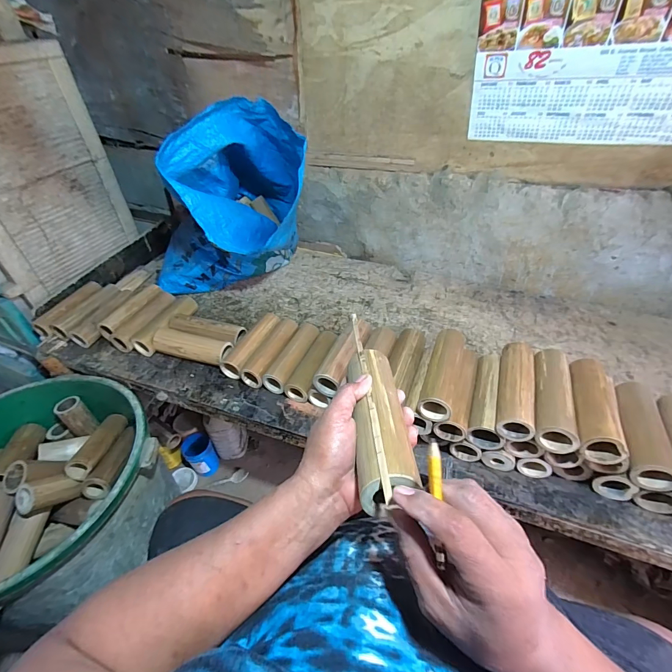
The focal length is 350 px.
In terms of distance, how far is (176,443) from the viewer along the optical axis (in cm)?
110.6

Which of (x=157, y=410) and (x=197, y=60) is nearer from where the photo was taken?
(x=197, y=60)

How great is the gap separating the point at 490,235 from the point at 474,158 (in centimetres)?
20.8

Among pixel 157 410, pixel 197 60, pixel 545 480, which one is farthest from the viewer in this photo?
pixel 157 410

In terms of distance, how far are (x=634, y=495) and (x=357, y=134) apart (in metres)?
1.03

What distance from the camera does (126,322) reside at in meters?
0.87

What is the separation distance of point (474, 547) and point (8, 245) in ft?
3.58

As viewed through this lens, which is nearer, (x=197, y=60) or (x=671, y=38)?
(x=671, y=38)

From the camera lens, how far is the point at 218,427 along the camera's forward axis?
1.09 m

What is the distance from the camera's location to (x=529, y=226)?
3.119ft

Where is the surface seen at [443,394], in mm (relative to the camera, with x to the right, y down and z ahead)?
(165, 90, 546)

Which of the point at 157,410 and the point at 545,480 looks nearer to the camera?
the point at 545,480

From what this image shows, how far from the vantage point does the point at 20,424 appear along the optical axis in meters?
0.81

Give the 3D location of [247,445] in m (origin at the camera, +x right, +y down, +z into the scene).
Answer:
(-0.309, 0.384, 1.242)

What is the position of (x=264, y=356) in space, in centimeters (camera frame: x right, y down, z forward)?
(-15.3, 4.4, 76.4)

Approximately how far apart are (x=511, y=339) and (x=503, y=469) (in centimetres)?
37.7

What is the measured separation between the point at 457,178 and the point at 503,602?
990 millimetres

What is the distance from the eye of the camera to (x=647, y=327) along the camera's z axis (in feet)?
2.97

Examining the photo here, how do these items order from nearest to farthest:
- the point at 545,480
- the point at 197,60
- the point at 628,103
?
the point at 545,480 → the point at 628,103 → the point at 197,60

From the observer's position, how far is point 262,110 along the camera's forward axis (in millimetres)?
773

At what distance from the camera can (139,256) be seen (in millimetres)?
1129

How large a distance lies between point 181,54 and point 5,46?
396 millimetres

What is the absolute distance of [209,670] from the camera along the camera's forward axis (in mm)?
222
